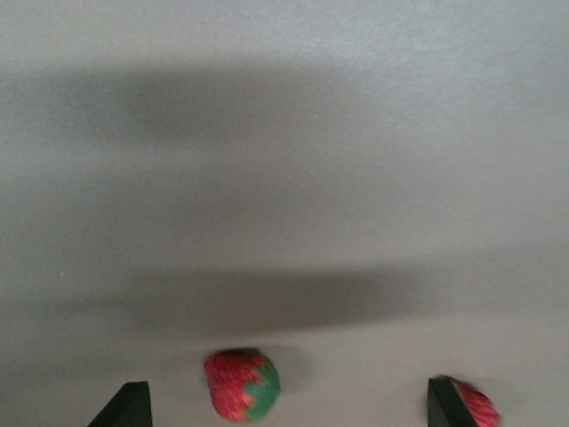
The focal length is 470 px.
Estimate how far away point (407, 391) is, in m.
0.24
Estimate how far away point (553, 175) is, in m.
0.21
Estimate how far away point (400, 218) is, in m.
0.22
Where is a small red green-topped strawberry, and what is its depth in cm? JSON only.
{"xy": [243, 383], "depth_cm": 21.9}
